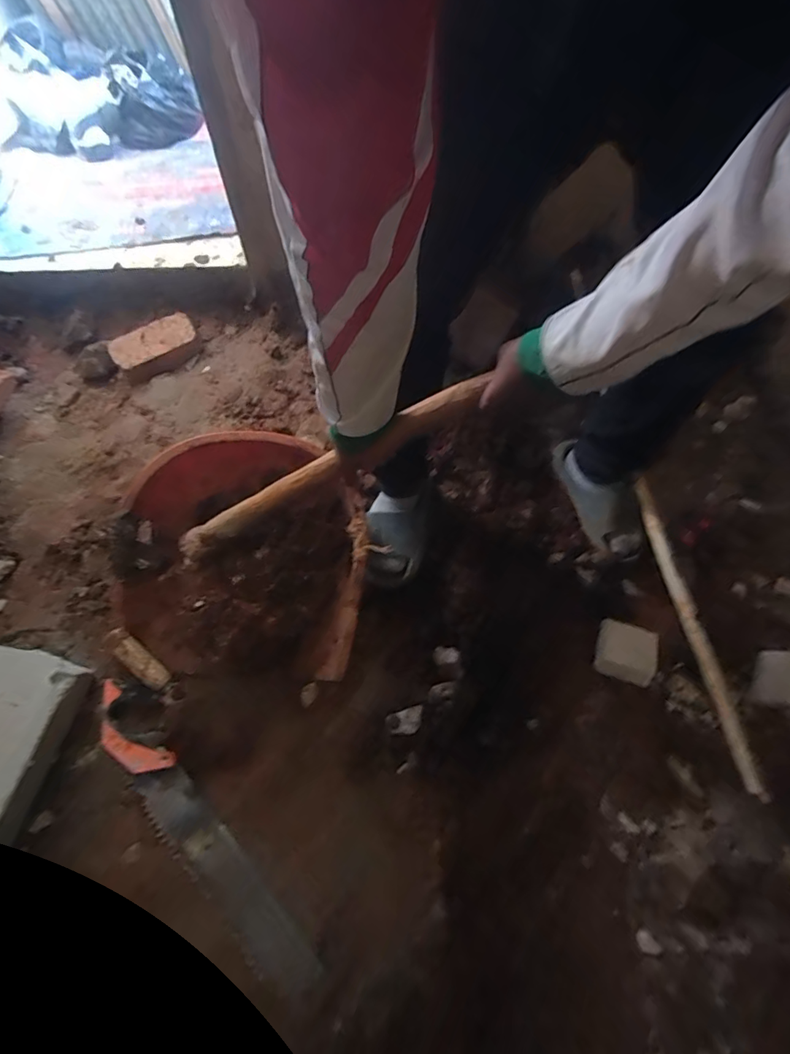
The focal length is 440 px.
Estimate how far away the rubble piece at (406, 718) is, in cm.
71.5
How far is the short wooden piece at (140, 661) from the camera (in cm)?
68.0
